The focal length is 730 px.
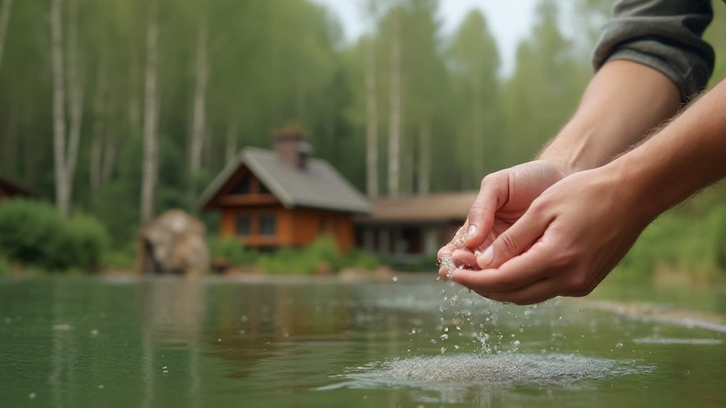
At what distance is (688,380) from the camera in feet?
5.06

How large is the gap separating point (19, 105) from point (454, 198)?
826 inches

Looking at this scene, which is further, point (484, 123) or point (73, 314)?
point (484, 123)

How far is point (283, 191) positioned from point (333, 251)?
3.03 meters

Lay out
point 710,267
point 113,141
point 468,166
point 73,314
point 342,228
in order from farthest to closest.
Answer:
1. point 468,166
2. point 113,141
3. point 342,228
4. point 710,267
5. point 73,314

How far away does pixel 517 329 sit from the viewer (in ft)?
10.2

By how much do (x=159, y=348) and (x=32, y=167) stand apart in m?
38.6

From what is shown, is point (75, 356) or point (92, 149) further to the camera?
point (92, 149)

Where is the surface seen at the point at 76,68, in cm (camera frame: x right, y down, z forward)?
(-1071, -506, 2763)

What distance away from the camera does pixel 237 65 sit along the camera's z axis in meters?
27.9

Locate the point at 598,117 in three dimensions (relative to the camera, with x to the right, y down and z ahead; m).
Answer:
(0.62, -0.23, 1.89)

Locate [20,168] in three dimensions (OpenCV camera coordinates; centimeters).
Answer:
(-1716, -179, 3694)

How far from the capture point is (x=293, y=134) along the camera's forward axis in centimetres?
2603

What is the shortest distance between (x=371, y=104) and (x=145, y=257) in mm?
12063

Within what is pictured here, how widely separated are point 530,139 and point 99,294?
92.4ft

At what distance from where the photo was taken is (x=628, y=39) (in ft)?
6.84

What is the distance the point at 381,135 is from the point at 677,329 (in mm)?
32162

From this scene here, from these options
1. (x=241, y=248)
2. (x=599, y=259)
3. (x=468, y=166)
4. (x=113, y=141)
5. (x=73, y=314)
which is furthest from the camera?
(x=468, y=166)

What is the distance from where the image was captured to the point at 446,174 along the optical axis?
42.6 meters

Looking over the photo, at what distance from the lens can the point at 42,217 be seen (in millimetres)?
16278

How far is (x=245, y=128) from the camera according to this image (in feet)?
116

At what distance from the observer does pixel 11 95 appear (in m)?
32.8

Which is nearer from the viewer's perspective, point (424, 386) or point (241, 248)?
point (424, 386)
